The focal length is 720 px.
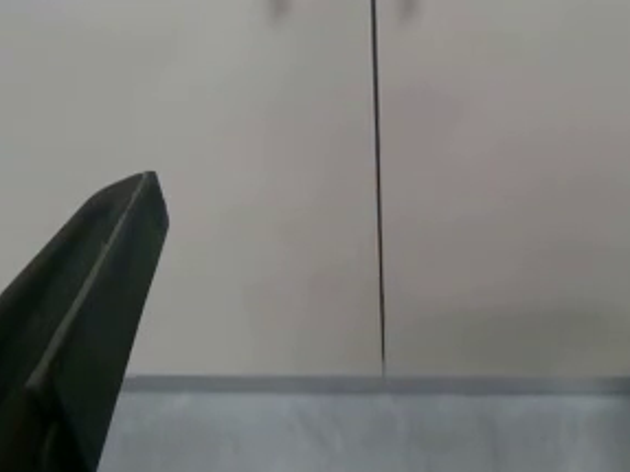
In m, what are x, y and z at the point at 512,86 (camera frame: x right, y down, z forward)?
(0.118, -0.089, 0.415)

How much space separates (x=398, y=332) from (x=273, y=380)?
20.2 centimetres

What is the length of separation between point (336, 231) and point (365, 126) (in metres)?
0.092

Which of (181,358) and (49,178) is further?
(181,358)

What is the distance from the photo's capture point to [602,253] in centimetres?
51.1

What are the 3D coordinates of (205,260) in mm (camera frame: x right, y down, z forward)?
(-79, 17, 531)

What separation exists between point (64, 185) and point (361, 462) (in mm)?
388

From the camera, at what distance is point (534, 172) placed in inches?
18.05

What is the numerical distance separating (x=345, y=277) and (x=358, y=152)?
11.8 centimetres

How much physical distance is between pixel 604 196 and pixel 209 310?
1.013 ft

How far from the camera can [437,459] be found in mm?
689

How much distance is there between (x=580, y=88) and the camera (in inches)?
16.24

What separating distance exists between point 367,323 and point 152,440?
0.948ft

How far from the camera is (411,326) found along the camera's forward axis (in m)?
0.573

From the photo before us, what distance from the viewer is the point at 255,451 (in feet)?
2.338

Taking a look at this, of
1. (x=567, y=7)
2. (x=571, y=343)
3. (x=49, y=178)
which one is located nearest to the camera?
(x=567, y=7)

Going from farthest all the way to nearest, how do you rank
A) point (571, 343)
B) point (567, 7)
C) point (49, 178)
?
point (571, 343), point (49, 178), point (567, 7)

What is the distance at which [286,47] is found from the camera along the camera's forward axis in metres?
0.405

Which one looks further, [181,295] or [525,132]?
[181,295]

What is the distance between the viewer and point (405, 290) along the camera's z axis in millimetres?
543

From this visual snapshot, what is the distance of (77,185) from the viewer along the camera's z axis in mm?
489

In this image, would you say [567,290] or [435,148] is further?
[567,290]

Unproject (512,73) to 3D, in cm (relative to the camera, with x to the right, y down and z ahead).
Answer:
(11.6, -9.5, 40.8)
